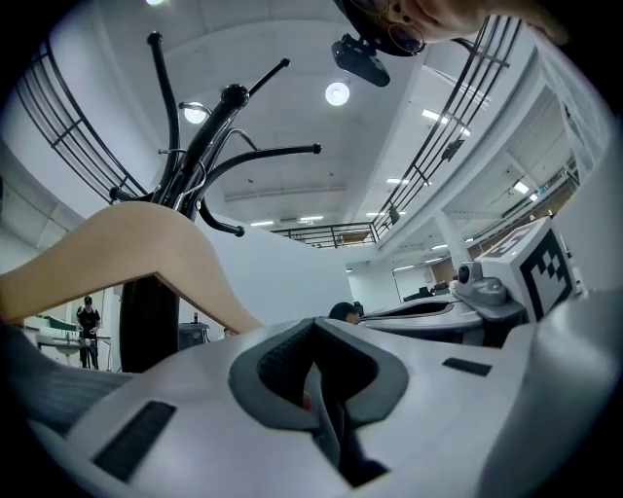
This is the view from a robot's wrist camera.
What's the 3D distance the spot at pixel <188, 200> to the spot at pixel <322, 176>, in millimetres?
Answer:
Somewhere around 5226 mm.
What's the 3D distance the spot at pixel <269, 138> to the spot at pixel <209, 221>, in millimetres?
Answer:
Somewhere around 4659 mm.
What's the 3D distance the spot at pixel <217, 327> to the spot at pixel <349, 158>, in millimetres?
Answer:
Somewhere around 5373 mm.
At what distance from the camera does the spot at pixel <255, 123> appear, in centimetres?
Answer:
The depth is 302.7 cm.
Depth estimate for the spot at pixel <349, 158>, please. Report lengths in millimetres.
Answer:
I'd say 4094 mm.
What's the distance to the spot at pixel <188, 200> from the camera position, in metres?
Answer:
Depth: 0.132 m.
